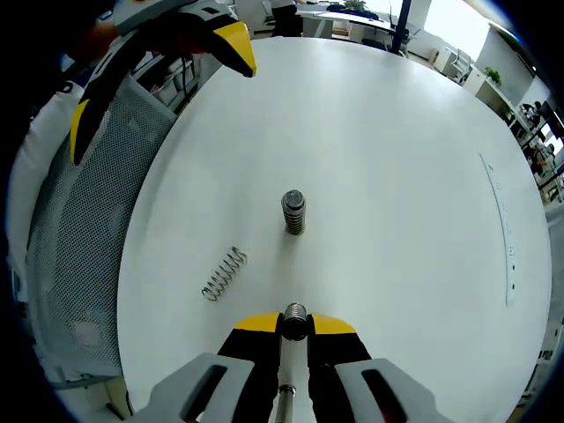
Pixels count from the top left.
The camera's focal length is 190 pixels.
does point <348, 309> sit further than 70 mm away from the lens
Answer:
Yep.
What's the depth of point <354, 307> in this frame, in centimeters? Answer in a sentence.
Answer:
The range from the camera to point <354, 307> is 14.6 cm.
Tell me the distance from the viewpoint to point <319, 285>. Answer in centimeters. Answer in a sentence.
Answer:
From the lens, point <319, 285> is about 15.3 cm away.
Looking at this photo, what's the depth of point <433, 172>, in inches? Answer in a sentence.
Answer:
Point <433, 172> sits 7.4 in from the camera.
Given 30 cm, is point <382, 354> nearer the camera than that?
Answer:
Yep.
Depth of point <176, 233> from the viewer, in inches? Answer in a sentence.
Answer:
The estimated depth of point <176, 233> from the camera is 6.8 in.
